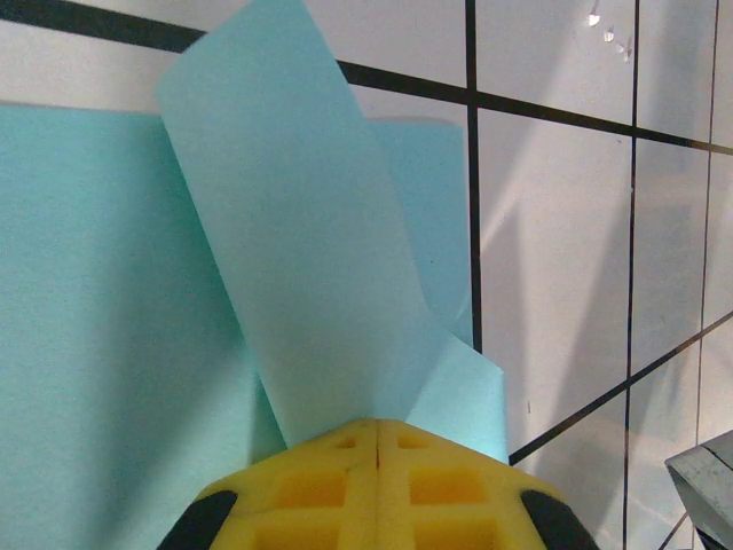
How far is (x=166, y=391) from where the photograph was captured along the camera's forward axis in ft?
0.227

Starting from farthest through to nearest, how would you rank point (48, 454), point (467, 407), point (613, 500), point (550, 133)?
point (613, 500) > point (550, 133) > point (467, 407) > point (48, 454)

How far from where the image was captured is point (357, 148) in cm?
8.3

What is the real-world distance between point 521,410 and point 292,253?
94 millimetres

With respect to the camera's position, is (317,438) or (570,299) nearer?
(317,438)

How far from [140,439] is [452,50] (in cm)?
10.1

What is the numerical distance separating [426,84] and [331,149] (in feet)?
0.118

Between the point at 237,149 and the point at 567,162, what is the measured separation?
11.2cm

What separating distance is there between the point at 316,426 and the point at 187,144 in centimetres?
5.2

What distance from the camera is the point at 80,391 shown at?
2.44 inches

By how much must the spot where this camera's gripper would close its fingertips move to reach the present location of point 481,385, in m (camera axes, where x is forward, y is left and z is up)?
(0.020, -0.028, 0.007)

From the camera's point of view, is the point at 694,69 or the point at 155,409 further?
the point at 694,69

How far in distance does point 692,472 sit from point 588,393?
56 millimetres

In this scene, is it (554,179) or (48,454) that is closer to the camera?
(48,454)

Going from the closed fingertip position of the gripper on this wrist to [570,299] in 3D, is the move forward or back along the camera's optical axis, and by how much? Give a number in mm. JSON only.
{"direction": "forward", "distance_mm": 55}

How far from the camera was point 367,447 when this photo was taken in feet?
0.255

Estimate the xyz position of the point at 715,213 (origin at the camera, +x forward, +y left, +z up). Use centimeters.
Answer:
(24.8, -19.4, 3.5)

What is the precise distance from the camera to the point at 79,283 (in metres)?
0.061

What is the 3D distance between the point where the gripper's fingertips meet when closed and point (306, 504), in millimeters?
24

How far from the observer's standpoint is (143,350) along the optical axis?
0.219ft

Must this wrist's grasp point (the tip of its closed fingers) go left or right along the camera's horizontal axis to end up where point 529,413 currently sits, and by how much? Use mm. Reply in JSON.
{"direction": "right", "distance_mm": 49}

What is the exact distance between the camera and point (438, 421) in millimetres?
103

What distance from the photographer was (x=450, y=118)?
10.6 centimetres

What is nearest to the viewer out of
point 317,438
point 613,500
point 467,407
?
point 317,438

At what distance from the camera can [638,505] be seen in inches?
8.01

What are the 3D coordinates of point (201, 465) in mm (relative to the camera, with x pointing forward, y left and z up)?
(74, 27, -31)

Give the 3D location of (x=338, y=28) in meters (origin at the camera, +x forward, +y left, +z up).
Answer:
(0.084, 0.005, 0.047)
